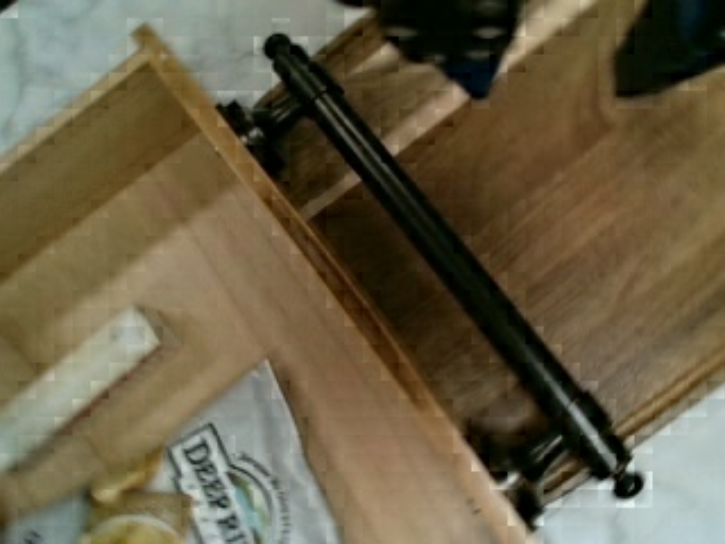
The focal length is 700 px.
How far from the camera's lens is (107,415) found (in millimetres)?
434

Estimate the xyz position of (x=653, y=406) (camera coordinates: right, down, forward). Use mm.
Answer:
(164, 76, 384)

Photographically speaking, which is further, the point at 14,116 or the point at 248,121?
the point at 14,116

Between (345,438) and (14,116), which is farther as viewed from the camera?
(14,116)

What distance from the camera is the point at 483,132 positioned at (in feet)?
1.424

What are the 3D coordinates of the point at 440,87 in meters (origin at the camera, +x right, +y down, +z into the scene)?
(0.050, -0.119, 0.445)

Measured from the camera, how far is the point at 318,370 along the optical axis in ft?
1.360

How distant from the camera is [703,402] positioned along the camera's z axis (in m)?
0.384

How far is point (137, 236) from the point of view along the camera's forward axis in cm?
45.3

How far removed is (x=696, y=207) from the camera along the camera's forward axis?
398mm

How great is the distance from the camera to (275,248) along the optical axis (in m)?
0.434

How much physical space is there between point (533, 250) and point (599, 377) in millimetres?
83

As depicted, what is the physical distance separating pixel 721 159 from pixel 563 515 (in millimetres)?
228

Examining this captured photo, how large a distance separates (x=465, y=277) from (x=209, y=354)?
0.170 metres

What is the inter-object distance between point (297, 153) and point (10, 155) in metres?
0.161

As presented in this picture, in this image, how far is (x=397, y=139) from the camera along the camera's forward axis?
0.445 meters

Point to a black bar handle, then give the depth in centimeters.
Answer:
(449,261), 35.4 centimeters
